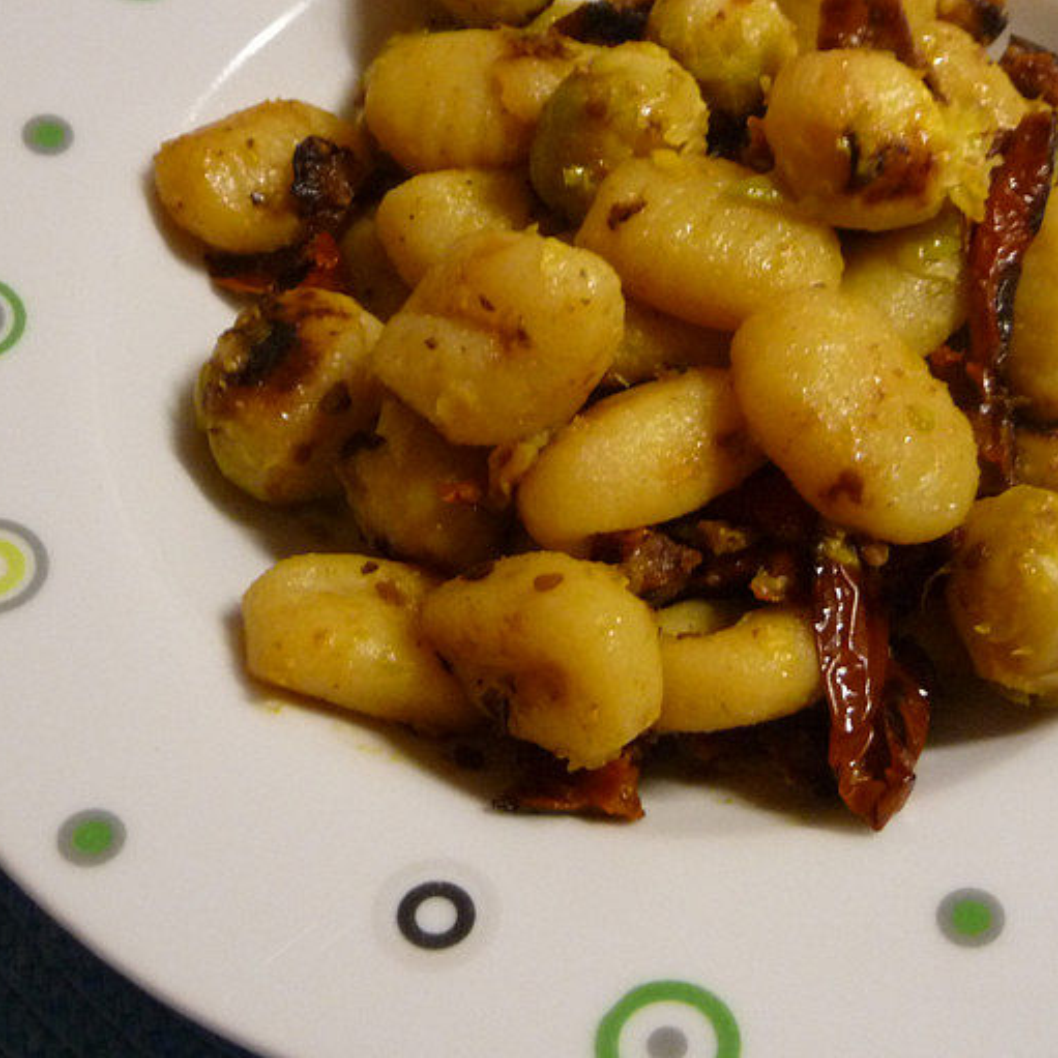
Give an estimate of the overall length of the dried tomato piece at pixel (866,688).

3.9cm

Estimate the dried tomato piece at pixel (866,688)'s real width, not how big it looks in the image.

1.3cm

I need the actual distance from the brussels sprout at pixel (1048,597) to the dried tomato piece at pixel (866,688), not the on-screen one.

2.9cm

